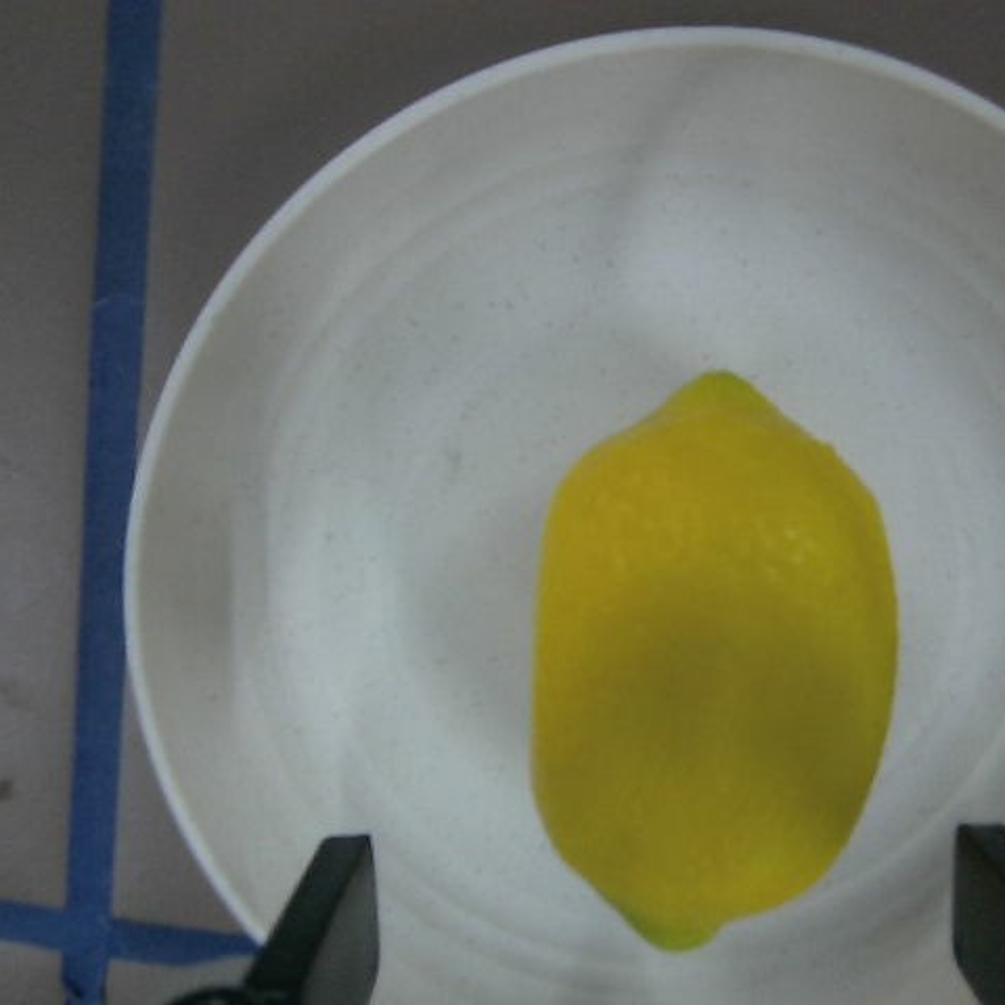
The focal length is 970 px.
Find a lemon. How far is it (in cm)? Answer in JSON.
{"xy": [719, 608], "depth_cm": 13.8}
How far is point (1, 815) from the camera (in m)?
0.206
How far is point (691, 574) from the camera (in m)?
0.138
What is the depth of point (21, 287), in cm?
18.7
